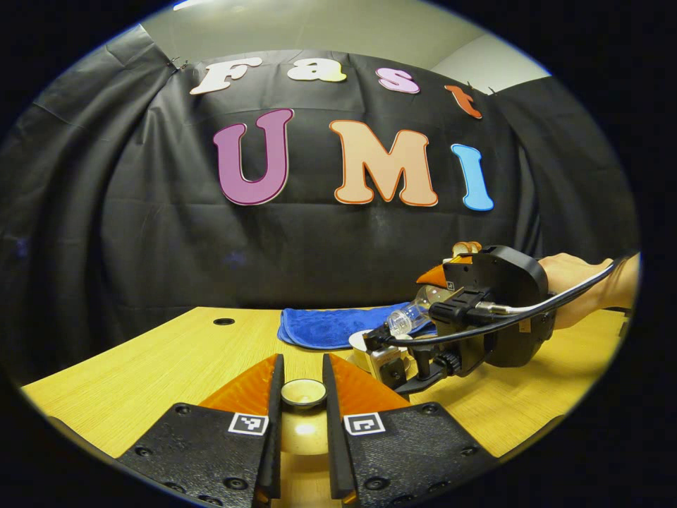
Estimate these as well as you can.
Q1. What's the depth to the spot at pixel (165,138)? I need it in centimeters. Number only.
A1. 47.1

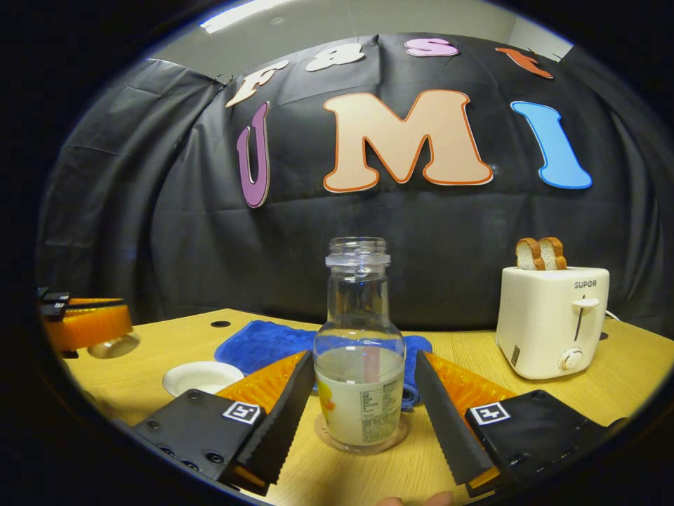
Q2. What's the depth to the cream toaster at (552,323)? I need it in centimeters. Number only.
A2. 15.1

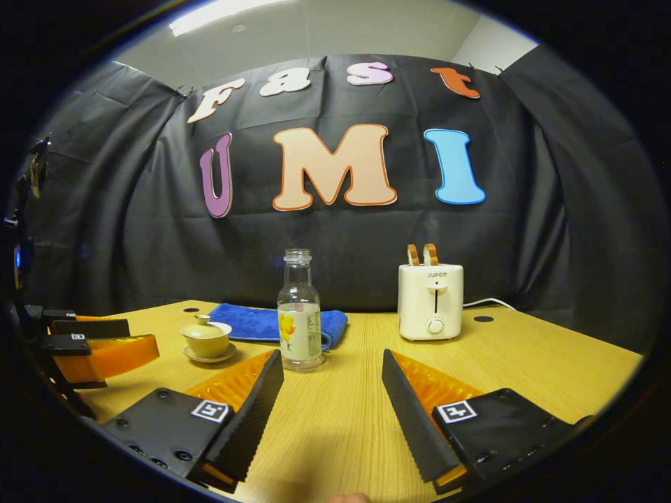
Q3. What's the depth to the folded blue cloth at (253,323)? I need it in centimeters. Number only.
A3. 45.2

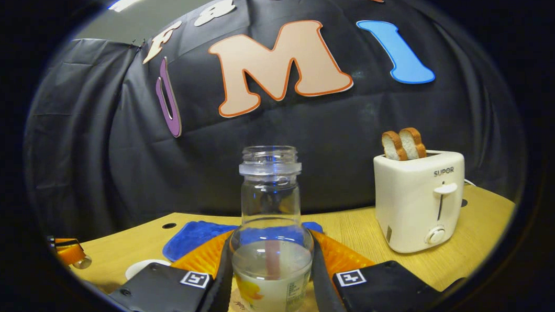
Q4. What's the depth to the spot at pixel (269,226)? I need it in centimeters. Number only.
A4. 9.3

